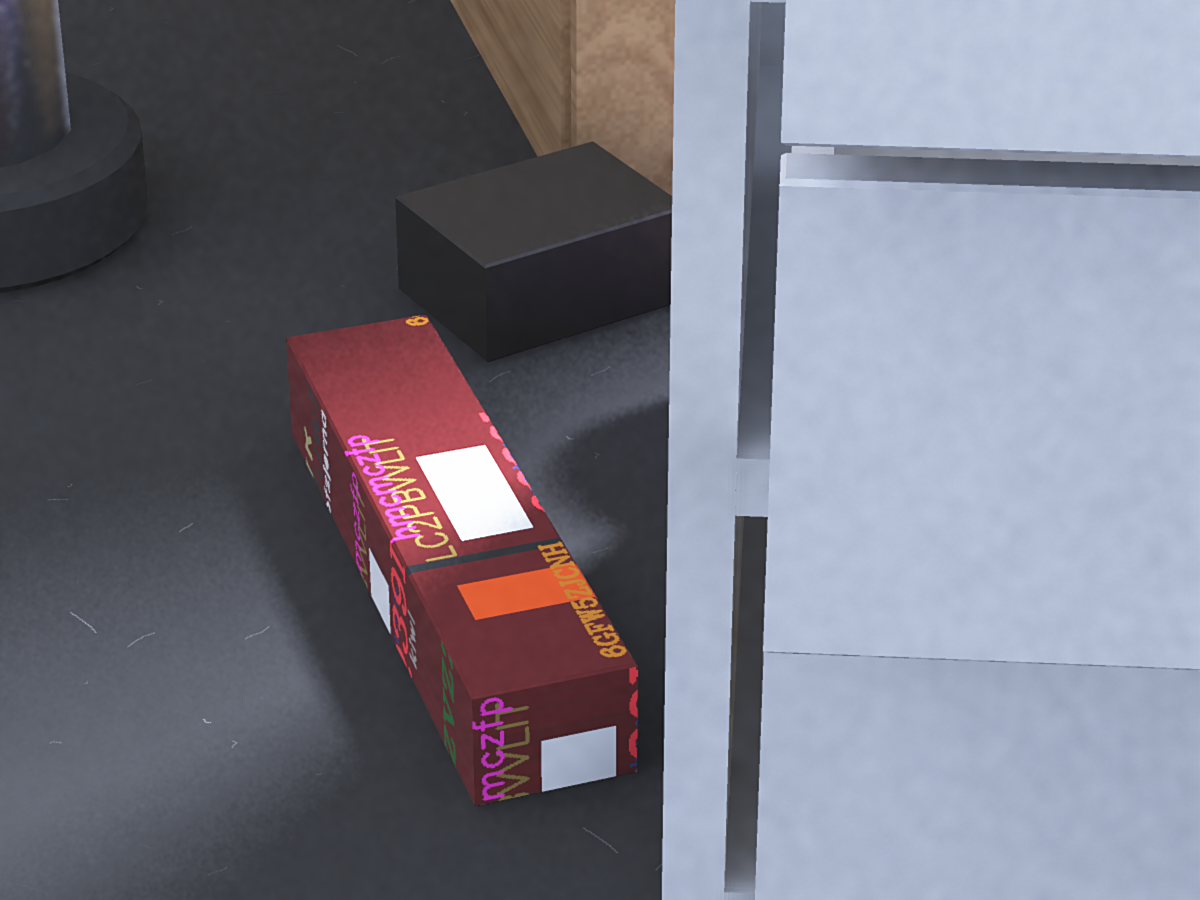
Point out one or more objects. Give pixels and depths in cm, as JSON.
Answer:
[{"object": "box", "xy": [536, 249], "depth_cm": 94.0}]

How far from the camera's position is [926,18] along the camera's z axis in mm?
491

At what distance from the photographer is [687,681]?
680 millimetres

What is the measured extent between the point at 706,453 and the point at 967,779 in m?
0.097

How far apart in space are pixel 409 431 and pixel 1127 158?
0.716ft

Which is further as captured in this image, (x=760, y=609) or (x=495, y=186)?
(x=495, y=186)

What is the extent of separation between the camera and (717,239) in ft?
2.039

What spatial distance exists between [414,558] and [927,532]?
0.825 ft

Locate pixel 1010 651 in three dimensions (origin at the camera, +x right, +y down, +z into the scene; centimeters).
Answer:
(7.8, 3.8, 58.2)

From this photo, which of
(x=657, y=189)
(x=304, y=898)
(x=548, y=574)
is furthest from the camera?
(x=657, y=189)

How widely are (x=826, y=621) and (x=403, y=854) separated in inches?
7.87

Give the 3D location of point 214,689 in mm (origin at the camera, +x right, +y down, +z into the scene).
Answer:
(-102, 63, 804)

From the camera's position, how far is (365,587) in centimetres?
84.5

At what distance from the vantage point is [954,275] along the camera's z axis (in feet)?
1.773

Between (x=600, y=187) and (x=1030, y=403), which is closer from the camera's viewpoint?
(x=1030, y=403)

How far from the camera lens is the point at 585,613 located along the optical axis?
0.774m

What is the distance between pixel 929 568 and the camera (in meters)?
0.574

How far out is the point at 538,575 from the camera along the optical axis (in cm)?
78.9
